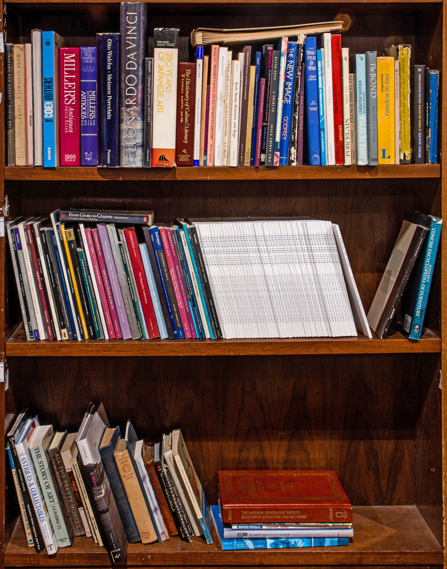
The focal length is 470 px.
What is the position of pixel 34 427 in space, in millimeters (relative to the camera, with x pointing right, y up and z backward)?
(-548, -413, -1367)

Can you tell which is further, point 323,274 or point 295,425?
point 295,425

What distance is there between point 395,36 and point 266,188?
1.84ft

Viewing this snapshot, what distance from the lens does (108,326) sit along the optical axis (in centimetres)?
122

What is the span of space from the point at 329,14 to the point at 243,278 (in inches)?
29.6

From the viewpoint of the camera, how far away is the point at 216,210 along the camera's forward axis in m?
1.42

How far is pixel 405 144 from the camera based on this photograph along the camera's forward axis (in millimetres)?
1188

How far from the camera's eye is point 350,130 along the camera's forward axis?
1178 mm

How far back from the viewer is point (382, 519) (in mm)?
1409

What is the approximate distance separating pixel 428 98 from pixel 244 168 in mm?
493

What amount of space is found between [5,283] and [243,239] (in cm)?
62

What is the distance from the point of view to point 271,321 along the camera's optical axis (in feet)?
4.00

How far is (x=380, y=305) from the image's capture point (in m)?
1.30

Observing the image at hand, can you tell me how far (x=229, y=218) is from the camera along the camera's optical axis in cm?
136

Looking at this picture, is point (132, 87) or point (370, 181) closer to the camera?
point (132, 87)

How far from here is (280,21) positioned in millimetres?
1340

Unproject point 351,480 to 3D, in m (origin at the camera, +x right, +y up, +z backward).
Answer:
(0.40, -0.62, -1.49)

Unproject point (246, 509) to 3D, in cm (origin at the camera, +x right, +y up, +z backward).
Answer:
(6, -60, -126)

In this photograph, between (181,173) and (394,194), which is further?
(394,194)

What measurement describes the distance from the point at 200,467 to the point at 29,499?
1.64 ft

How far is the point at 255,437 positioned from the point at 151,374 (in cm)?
38
